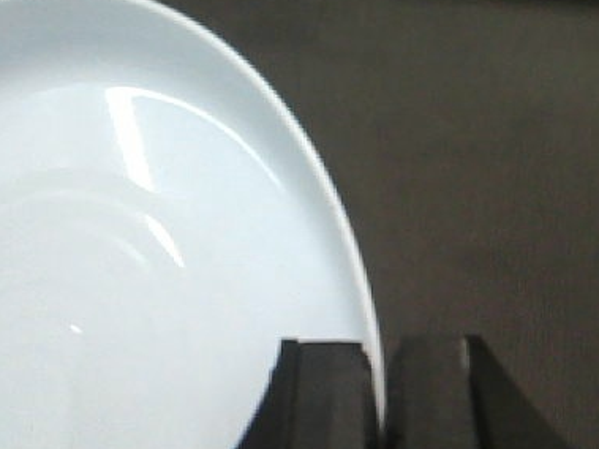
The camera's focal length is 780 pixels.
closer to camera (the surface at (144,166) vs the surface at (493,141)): the surface at (144,166)
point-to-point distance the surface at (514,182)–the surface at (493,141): 60mm
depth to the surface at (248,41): 829mm
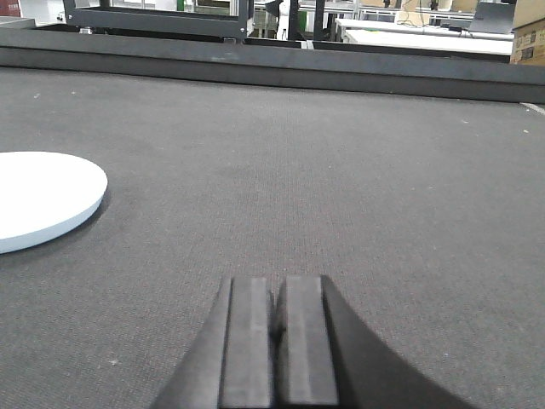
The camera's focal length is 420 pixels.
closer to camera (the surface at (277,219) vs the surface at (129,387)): the surface at (129,387)
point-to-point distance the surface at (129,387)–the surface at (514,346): 249mm
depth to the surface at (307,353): 85mm
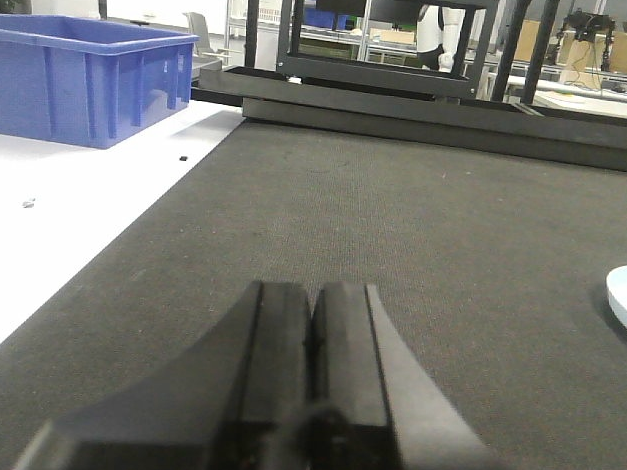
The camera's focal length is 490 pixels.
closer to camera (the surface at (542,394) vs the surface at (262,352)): the surface at (262,352)
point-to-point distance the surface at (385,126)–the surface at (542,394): 698mm
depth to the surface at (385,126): 952mm
